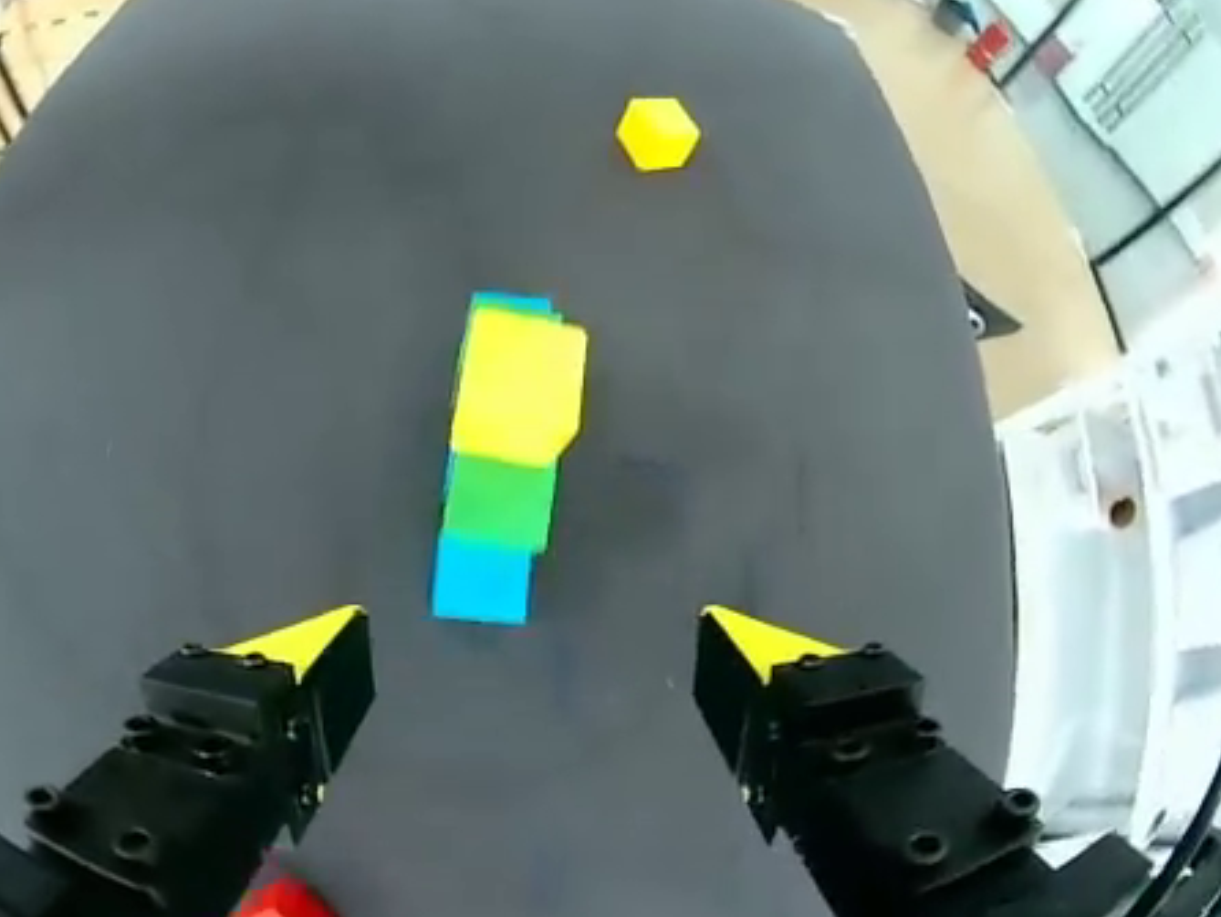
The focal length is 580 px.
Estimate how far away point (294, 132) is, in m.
0.26
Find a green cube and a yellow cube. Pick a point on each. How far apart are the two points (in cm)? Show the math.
Green cube: at (496, 499), depth ≈ 16.3 cm
Yellow cube: at (655, 130), depth ≈ 28.2 cm
Gap in the image plane ≈ 19.0 cm
Depth gap = 28.2 - 16.3 = 11.9 cm
Total distance = √(gap in the image plane² + depth gap²) = √(19.0² + 11.9²) = 22.4 cm
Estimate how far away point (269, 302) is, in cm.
22.9
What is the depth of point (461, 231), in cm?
26.3
